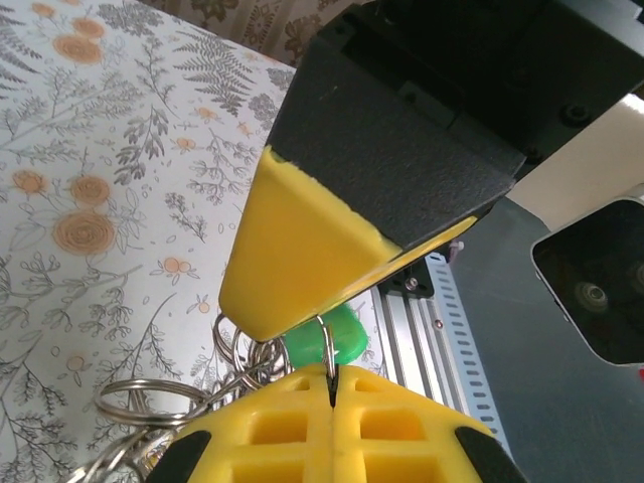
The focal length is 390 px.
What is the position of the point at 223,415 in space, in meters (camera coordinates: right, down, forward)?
(-0.018, 0.030, 0.068)

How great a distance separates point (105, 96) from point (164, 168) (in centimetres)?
9.6

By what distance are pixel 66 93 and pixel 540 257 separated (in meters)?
0.401

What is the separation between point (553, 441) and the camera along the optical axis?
0.406 m

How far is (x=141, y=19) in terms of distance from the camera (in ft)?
1.502

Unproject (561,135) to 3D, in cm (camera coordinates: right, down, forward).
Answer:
(5.5, -2.5, 9.1)

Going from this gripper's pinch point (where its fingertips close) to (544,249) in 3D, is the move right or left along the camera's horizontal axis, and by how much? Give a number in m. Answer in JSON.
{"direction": "right", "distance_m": 0.066}

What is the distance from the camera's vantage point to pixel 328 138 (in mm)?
83

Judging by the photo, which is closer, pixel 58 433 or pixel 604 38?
pixel 604 38

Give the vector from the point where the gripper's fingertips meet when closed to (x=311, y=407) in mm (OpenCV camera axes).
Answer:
(-4, -4, -23)

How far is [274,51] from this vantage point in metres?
0.602

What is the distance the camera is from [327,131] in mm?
84

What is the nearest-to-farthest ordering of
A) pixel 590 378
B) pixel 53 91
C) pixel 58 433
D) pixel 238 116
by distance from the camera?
pixel 58 433
pixel 53 91
pixel 238 116
pixel 590 378

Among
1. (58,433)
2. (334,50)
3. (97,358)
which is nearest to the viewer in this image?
(334,50)

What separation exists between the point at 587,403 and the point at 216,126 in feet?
1.773

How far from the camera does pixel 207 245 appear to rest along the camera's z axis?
1.093ft

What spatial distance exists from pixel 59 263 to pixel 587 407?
1.851 feet

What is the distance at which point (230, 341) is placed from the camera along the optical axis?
0.289 meters

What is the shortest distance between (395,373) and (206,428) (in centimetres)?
31.7

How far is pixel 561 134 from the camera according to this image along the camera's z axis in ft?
0.298

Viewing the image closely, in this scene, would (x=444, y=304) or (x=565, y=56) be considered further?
(x=444, y=304)

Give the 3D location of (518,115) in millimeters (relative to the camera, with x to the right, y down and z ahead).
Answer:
(47, -31, 94)

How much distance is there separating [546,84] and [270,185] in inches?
2.53

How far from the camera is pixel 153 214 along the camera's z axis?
324 millimetres

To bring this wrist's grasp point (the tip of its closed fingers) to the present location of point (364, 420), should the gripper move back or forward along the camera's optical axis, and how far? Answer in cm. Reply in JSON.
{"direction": "back", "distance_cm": 2.5}

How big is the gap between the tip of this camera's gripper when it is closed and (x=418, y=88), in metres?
0.076

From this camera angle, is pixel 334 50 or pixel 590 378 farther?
pixel 590 378
